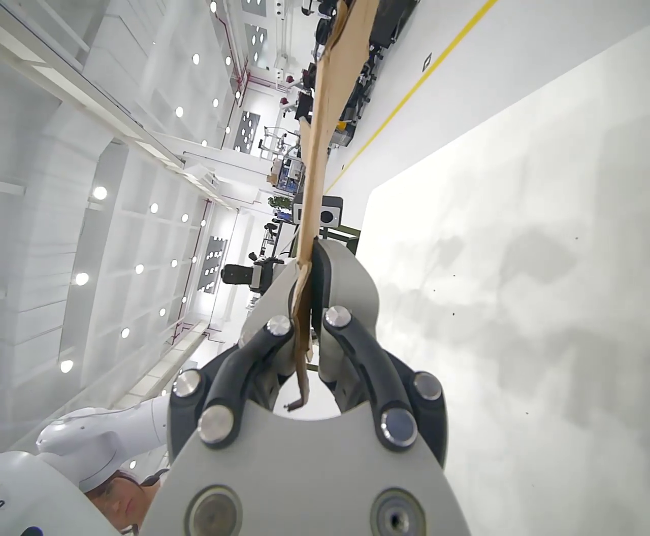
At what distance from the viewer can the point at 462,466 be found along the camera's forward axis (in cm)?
23.4

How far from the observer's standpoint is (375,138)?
8.856ft

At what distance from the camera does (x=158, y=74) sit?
415.2 centimetres

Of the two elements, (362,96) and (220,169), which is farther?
(220,169)

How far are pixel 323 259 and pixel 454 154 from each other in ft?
1.260

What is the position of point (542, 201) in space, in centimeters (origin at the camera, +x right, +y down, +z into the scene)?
(22.5, -5.2, 21.8)

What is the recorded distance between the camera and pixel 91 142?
3614 mm

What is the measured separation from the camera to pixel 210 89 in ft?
19.071

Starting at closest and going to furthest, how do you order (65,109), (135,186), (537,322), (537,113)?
(537,322) → (537,113) → (65,109) → (135,186)

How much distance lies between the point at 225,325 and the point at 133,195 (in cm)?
382.1

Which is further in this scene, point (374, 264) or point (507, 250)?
point (374, 264)

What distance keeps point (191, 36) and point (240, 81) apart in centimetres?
203.7

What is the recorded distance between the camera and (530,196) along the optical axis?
232 millimetres

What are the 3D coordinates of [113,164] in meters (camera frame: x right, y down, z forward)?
(-3.518, -1.585, 4.116)

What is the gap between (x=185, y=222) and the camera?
6.357m

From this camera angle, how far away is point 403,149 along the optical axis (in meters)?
1.915

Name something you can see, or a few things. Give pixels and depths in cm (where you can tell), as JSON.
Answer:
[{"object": "counter", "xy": [508, 253], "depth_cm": 24.6}, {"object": "carton", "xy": [315, 167]}]

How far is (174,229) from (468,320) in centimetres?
681.8
